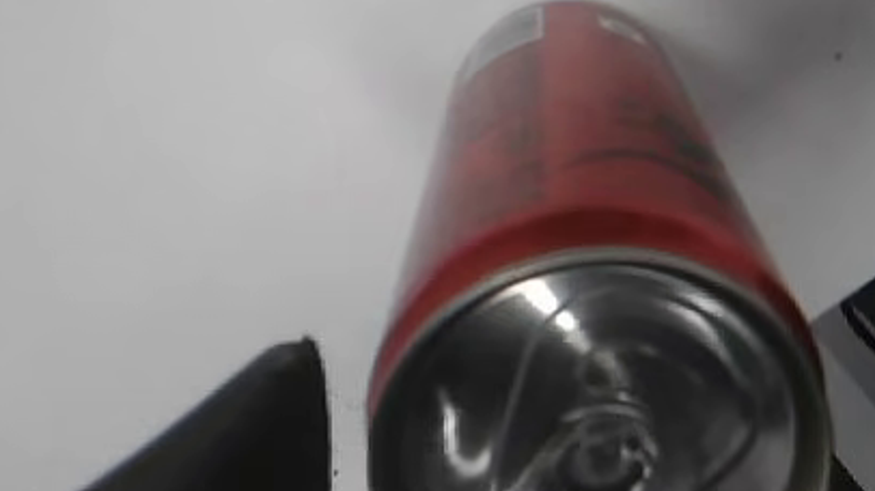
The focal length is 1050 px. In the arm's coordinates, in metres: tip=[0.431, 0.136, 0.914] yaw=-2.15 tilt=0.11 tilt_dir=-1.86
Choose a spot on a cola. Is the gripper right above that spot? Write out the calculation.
Cola: pixel (585, 306)
Spot straight below the gripper: (608, 421)
Error right in the image ≈ -0.003 m
Error up in the image ≈ 0.014 m
Image right, in the arm's axes = (cos(yaw), sin(yaw)) = (cos(-2.15), sin(-2.15)) = (-0.547, -0.837)
Image up, in the arm's axes = (-sin(yaw), cos(yaw)) = (0.837, -0.547)
Move = error right × image right + error up × image up = -0.003 × (-0.547, -0.837) + 0.014 × (0.837, -0.547) = (0.013, -0.005) m
Target = tip + move = (0.431, 0.136) + (0.013, -0.005) = (0.444, 0.131) m
Distance to move = √(0.013² + (-0.005)²) = 0.014 m
Lined up (within 0.02 m)? 0.014 < 0.02, so yes
